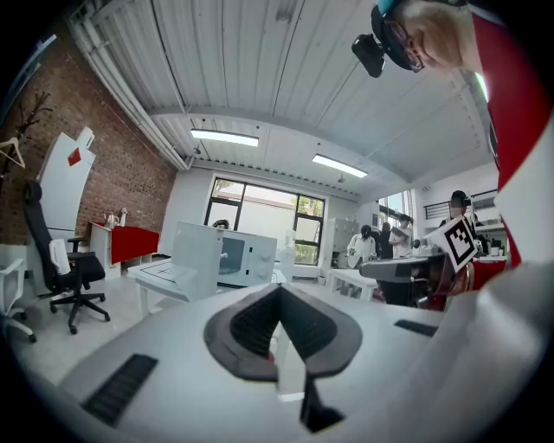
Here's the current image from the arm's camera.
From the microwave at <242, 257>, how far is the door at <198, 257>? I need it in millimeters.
Roughly 246 mm in a straight line.
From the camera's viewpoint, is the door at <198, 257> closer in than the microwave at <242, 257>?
Yes
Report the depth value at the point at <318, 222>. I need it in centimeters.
I'd estimate 409.3 cm.
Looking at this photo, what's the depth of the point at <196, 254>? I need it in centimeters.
The camera is 33.8 cm from the point at <196, 254>.
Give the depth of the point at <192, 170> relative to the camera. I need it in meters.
The camera is 3.215 m from the point at <192, 170>.
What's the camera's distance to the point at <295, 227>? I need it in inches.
The depth is 153.9 in.
